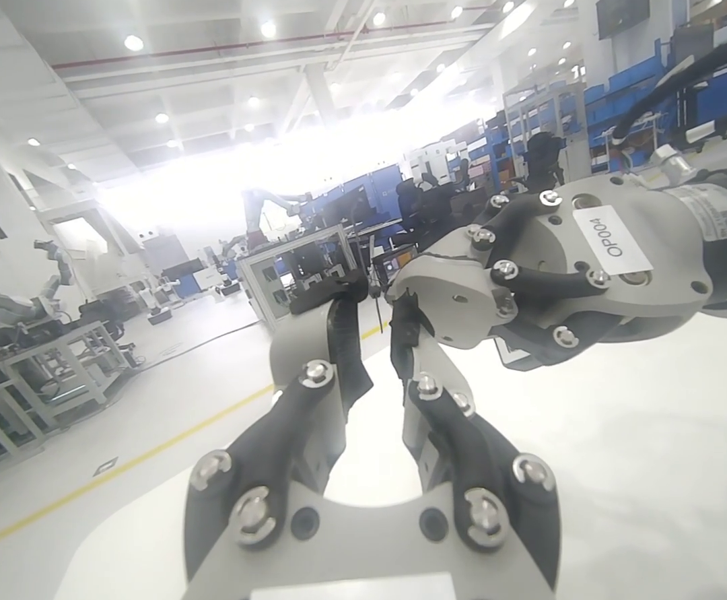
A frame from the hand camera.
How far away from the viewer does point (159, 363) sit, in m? 4.192
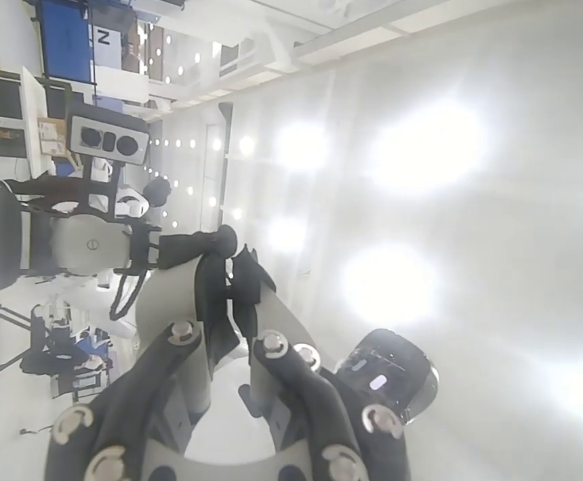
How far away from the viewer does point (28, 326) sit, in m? 2.502
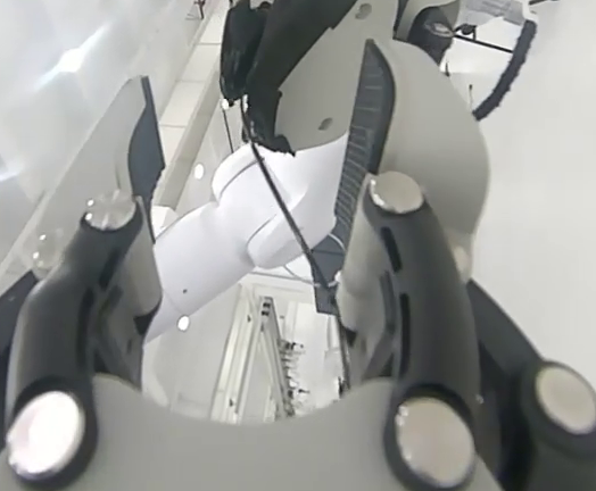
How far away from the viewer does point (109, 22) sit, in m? 5.678
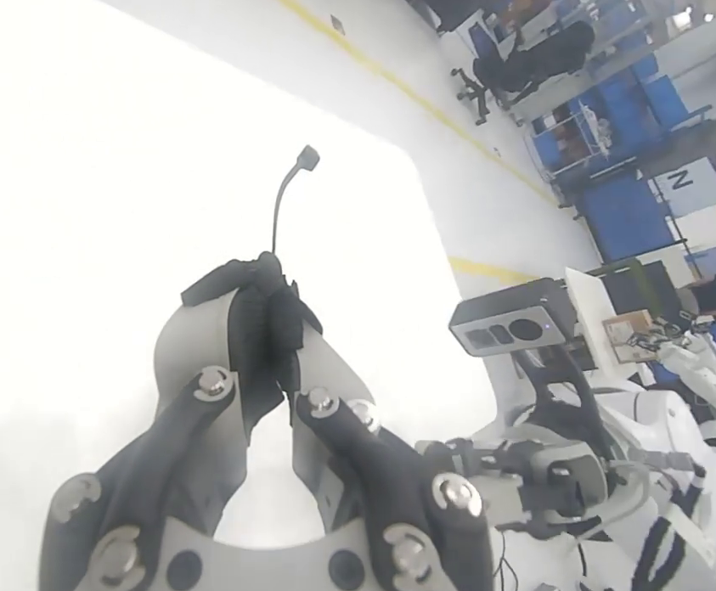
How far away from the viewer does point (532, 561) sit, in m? 2.277
